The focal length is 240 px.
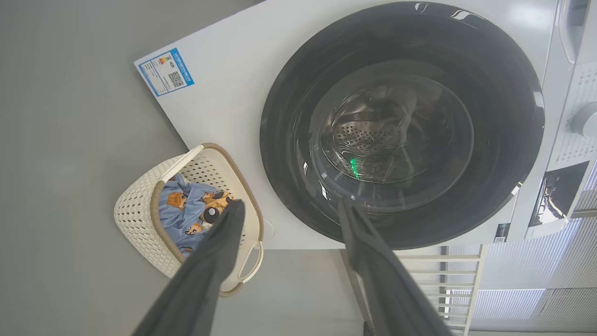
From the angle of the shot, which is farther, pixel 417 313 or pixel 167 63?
pixel 167 63

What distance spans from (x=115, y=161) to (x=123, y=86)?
149mm

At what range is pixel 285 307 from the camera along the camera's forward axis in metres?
0.933

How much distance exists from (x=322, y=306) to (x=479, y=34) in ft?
4.507

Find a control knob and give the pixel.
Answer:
(589,119)

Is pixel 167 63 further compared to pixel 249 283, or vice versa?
pixel 249 283

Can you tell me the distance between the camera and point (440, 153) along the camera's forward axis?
0.450m

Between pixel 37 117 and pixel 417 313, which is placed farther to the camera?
pixel 37 117

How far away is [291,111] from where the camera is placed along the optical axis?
418 millimetres

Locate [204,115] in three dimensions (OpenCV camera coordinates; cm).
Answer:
(-19.2, -10.6, 48.5)

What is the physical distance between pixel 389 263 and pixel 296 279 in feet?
3.622

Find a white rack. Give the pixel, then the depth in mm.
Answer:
[443,283], 1925 mm

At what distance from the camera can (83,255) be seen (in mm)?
354

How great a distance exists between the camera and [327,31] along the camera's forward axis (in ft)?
1.107

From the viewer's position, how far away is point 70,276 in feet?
1.099

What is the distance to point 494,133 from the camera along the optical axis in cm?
37.2

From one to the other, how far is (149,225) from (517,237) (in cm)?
73.0

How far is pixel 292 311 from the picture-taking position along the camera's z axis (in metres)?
0.981

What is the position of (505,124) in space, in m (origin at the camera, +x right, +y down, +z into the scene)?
(0.317, -0.067, 0.357)
